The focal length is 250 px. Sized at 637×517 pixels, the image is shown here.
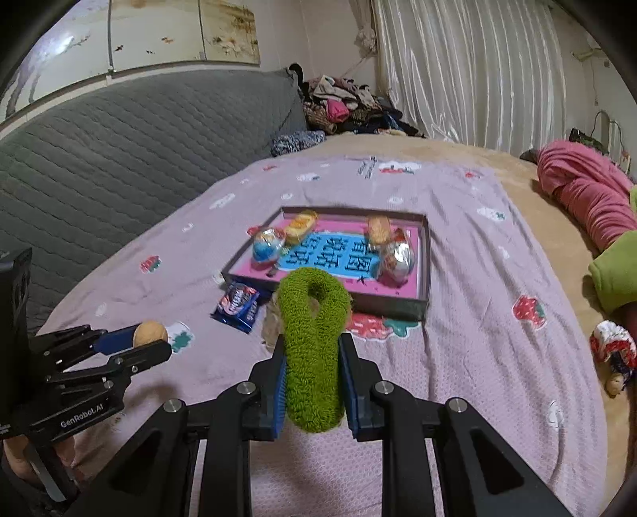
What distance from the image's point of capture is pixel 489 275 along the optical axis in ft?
1.03

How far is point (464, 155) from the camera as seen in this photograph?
925 mm

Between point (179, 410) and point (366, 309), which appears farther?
point (366, 309)

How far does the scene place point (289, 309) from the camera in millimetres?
117

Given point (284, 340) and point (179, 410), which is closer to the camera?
point (179, 410)

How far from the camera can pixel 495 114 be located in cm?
154.5

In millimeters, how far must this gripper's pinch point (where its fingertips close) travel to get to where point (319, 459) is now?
123

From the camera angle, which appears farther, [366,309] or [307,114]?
[307,114]

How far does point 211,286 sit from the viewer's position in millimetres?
382

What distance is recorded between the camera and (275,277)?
384 mm

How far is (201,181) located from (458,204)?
899 mm

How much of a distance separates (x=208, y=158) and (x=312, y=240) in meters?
0.74

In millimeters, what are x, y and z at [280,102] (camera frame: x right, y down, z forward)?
(-230, -1121, 1257)

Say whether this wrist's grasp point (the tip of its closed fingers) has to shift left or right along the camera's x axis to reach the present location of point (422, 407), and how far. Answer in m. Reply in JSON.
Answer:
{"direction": "right", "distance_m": 0.034}

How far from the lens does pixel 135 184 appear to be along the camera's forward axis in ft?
1.95

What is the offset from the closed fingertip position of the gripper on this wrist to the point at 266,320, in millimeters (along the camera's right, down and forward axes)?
(-65, 18, 174)

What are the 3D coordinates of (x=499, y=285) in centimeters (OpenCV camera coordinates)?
(27.6, 1.1, 29.4)

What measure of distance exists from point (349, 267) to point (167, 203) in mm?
718

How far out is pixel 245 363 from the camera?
0.26 metres

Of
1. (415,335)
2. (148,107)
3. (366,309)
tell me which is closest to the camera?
(415,335)

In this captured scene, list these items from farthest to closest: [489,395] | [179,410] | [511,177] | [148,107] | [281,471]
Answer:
[511,177] → [148,107] → [489,395] → [281,471] → [179,410]

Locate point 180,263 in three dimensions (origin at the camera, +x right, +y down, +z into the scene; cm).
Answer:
(-27.6, -2.9, 44.1)

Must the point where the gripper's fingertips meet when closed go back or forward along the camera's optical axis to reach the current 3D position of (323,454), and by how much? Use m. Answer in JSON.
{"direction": "forward", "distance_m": 0.040}

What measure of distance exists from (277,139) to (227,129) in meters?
0.38

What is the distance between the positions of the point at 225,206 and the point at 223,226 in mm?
128

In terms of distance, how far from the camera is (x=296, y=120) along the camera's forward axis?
1431 mm

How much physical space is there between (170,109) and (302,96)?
1236mm
